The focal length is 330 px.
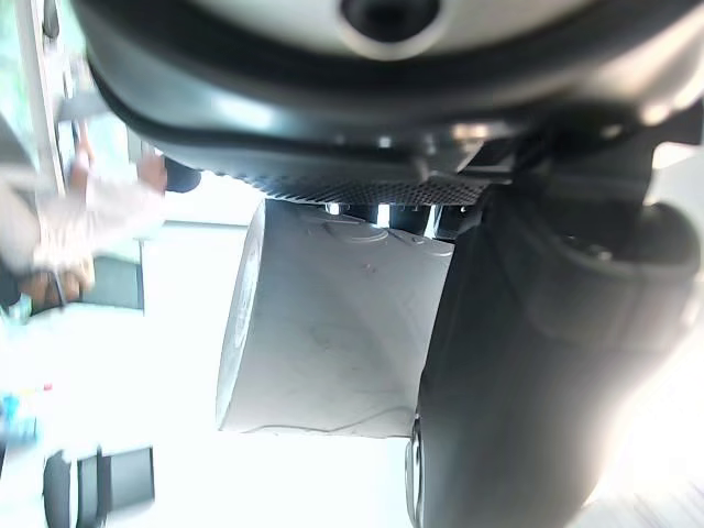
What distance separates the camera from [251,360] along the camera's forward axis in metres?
0.077

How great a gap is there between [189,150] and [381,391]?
0.214ft

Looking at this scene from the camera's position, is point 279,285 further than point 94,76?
Yes

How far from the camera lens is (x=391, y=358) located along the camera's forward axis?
3.26 inches

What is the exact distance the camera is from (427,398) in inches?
2.71

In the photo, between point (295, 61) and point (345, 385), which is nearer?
point (295, 61)

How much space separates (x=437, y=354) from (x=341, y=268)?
0.032 metres

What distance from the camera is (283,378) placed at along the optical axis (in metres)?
0.079

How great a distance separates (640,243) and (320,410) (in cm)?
7.0

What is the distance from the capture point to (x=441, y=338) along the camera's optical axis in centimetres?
6.6

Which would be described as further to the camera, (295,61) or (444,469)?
(444,469)

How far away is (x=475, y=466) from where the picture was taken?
0.188 feet

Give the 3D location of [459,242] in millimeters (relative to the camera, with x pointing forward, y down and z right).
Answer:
(62, -7, 17)

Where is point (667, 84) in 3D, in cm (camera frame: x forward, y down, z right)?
(4.0, -2.4, 3.7)

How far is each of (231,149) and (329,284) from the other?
0.125 feet

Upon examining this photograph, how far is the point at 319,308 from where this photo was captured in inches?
3.18

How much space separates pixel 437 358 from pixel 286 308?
3.7cm

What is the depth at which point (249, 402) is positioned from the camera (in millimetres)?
78

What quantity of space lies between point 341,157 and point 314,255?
0.034 m

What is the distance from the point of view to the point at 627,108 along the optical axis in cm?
4.3

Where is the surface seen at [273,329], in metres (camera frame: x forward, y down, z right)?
(0.078, 0.012, -0.022)
